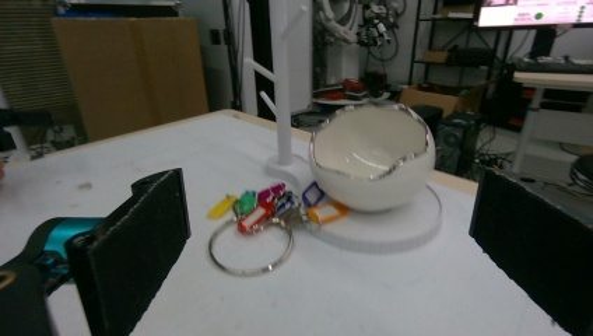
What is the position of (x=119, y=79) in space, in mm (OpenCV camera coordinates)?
(-1029, -516, 1761)

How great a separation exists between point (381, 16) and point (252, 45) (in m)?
1.68

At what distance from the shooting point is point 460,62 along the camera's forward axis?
8.425 feet

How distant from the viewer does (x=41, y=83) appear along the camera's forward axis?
2.24 metres

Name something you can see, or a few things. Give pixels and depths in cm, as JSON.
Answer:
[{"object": "white egg-shaped bowl", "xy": [372, 167], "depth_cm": 37.5}]

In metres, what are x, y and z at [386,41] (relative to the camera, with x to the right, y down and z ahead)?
(0.845, -1.177, 2.826)

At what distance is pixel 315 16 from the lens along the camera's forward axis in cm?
262.4

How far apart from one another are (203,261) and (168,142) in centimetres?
36.3

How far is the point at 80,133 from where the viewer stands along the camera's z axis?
211.4cm

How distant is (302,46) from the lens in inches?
102.56

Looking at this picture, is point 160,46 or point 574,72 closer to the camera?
point 574,72

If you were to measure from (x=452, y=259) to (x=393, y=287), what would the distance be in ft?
0.23

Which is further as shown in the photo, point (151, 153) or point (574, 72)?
point (574, 72)

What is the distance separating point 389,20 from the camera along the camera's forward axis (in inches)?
108.21

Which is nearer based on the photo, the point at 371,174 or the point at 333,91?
the point at 371,174

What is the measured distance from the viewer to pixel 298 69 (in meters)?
2.67

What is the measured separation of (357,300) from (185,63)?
200.8 centimetres

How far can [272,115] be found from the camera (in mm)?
1633
